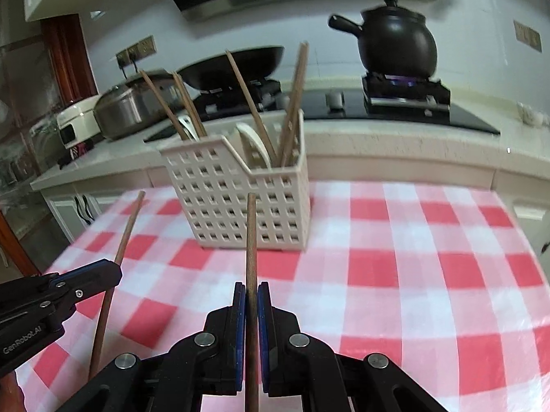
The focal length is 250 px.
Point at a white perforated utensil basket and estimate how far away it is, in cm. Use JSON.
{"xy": [211, 177], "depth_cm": 25.8}
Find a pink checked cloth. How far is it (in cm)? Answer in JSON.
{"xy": [429, 277], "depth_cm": 21.5}
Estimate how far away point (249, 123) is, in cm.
28.6
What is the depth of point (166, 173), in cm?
52.7
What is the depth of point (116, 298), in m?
0.29
